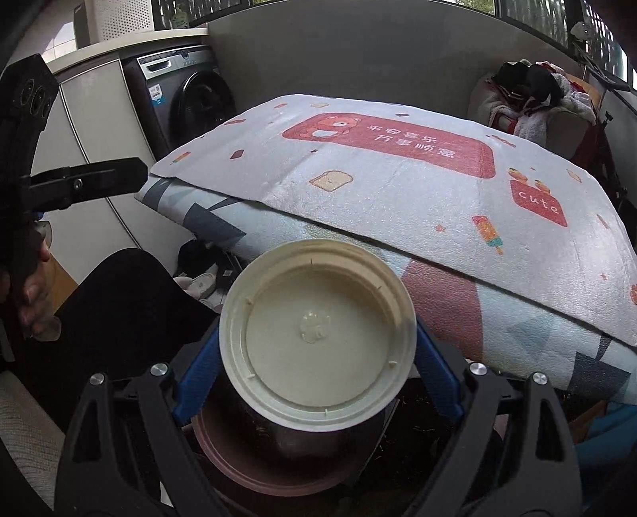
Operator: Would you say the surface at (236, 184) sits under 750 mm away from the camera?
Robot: Yes.
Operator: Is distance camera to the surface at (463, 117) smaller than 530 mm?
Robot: No.
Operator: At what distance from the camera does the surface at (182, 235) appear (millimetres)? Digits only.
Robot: 913
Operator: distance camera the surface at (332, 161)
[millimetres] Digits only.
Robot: 315
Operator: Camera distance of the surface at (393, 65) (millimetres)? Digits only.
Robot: 915
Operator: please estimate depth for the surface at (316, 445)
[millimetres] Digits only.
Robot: 280
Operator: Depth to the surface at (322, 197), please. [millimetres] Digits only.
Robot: 259
